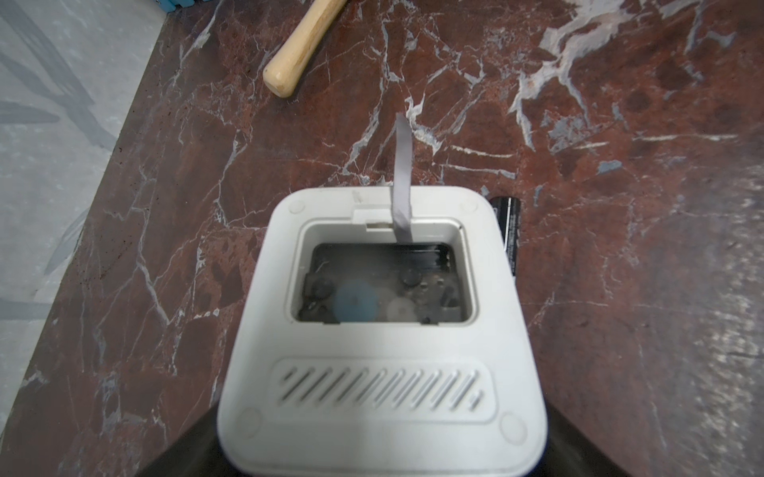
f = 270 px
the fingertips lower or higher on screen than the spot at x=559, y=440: Higher
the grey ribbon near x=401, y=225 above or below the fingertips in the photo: Above
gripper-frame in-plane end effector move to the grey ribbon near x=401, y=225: Right by 0.008 m / up by 0.046 m
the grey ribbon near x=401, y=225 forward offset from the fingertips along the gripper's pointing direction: 0.029 m
